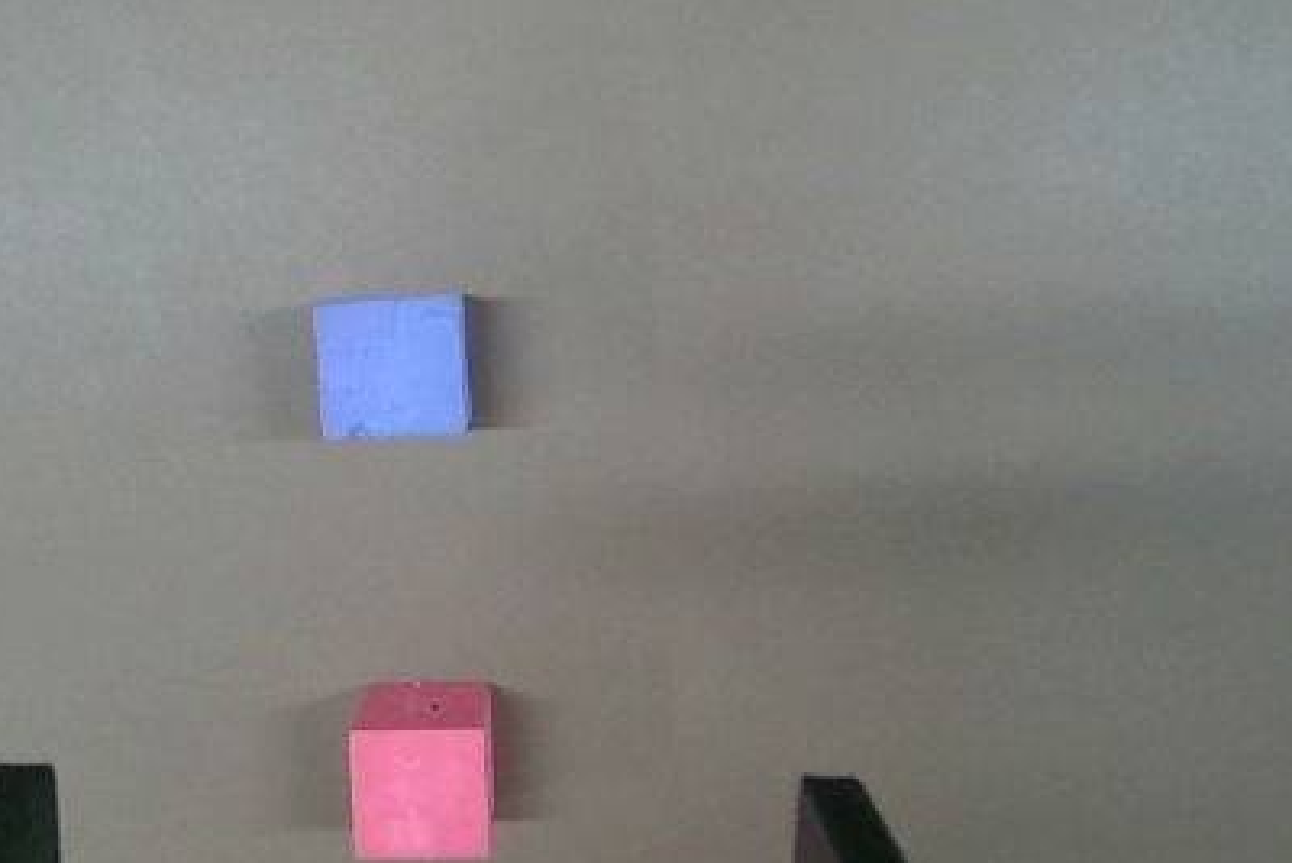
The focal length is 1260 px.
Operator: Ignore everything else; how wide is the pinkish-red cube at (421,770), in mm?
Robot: It's about 63 millimetres across.
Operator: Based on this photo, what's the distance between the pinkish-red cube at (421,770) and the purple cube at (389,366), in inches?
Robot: About 7.0 inches.
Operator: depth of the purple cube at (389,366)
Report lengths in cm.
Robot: 52.6 centimetres from the camera.
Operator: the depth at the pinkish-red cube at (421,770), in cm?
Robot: Close to 54.5 centimetres.
